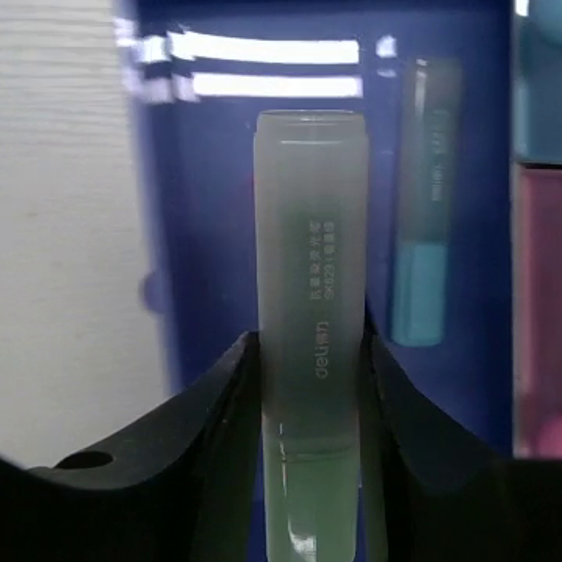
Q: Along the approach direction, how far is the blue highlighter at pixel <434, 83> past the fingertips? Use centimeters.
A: 14.4 cm
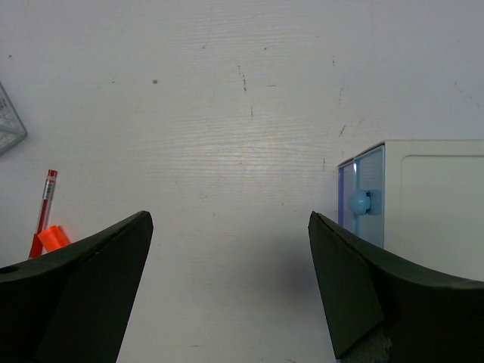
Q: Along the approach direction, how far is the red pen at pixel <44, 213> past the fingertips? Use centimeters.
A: 12.9 cm
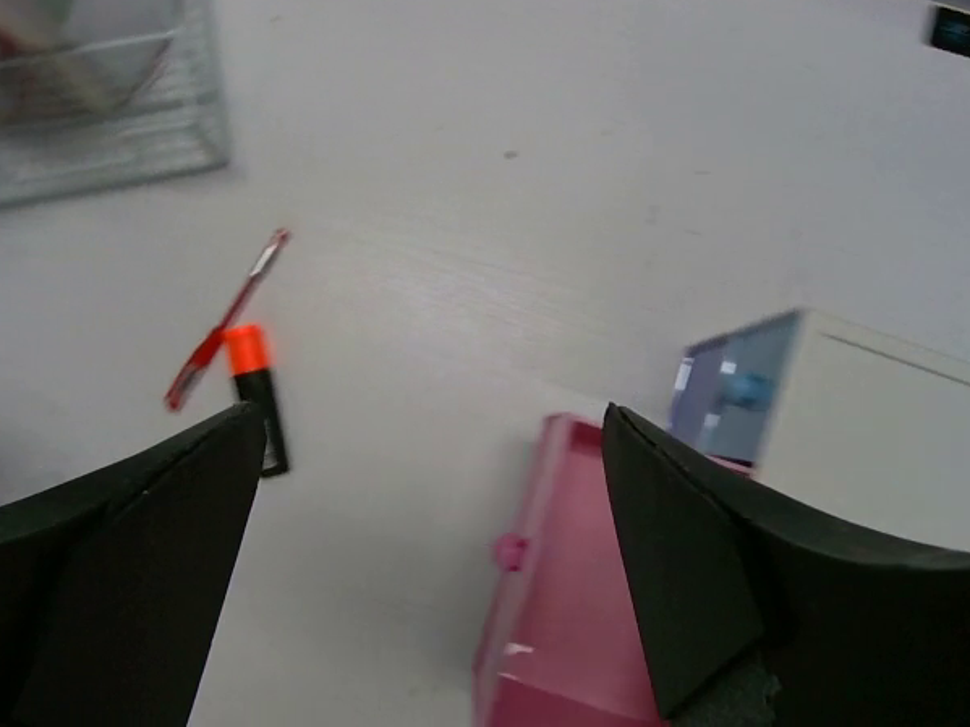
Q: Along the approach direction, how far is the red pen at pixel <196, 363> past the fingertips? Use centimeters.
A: 19.2 cm
